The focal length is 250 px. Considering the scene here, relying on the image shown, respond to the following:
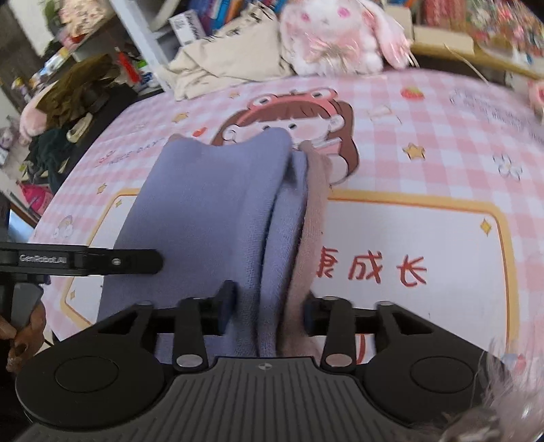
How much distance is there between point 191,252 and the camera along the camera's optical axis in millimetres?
158

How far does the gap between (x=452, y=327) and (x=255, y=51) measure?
19.88 inches

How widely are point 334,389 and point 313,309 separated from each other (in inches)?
1.82

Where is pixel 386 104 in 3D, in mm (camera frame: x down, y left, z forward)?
(-166, -168, 287)

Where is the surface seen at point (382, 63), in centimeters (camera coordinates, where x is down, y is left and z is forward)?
(-26.9, -19.7, 32.0)

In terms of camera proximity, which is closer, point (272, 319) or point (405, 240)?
point (272, 319)

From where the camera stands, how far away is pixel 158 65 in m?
0.51

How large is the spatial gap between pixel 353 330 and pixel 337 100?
337 millimetres

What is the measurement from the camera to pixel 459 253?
15.9cm

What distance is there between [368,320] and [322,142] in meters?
0.24

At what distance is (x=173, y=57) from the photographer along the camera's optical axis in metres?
0.56

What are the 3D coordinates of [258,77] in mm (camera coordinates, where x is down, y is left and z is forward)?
(-279, 8, 416)

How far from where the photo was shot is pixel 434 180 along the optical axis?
204 millimetres

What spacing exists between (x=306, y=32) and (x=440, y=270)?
0.38 meters

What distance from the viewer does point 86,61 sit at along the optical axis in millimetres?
529

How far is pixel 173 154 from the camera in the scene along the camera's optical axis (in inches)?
8.63

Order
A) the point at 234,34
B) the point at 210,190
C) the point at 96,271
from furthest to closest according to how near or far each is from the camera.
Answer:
the point at 234,34 > the point at 210,190 > the point at 96,271

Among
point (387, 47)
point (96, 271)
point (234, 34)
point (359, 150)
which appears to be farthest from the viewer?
point (234, 34)

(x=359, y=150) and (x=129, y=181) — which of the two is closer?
(x=359, y=150)

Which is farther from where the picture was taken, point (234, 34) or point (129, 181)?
point (234, 34)

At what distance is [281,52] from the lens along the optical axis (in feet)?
1.24

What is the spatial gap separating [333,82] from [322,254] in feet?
1.00

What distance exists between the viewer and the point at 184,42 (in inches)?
17.97
